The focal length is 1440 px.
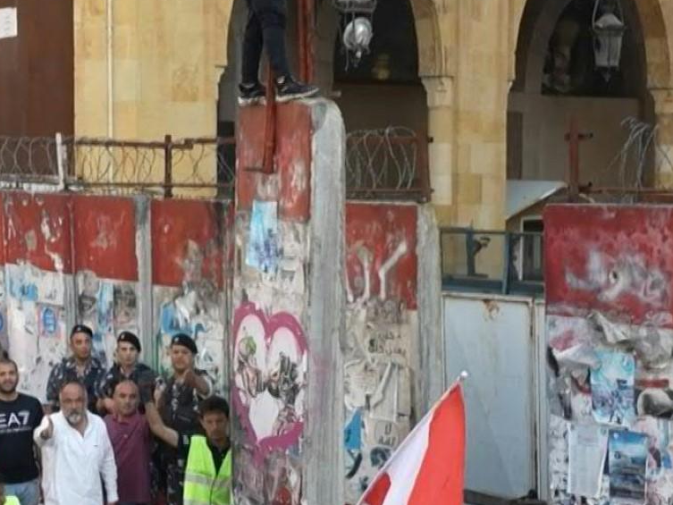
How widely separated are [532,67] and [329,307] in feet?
52.0

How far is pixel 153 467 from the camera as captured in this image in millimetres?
11362

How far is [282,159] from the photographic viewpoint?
28.6 ft

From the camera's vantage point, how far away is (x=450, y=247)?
1268 centimetres

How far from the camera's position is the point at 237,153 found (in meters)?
9.37

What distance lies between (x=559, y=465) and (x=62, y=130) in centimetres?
943

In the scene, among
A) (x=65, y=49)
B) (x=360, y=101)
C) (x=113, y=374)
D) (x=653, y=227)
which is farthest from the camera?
(x=360, y=101)

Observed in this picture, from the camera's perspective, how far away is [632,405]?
8.25 meters

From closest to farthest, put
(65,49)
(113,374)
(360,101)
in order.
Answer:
1. (113,374)
2. (65,49)
3. (360,101)

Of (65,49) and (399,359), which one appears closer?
(399,359)

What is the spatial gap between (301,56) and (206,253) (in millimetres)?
4120

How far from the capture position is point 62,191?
13.8 meters

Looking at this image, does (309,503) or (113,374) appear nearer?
(309,503)

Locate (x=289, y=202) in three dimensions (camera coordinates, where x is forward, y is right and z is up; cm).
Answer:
(863, -29, 30)

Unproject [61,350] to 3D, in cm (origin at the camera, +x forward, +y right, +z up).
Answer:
(1360, -263, -94)

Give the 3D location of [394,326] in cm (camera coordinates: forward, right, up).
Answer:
(918, 36, -47)

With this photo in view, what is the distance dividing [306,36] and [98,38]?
24.3 ft

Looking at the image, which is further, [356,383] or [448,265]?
[448,265]

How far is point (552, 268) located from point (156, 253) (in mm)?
4804

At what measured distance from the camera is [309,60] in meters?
8.27

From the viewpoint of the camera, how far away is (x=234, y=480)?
9412 millimetres

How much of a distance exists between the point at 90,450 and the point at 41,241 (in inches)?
187

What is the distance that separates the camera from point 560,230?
864 cm
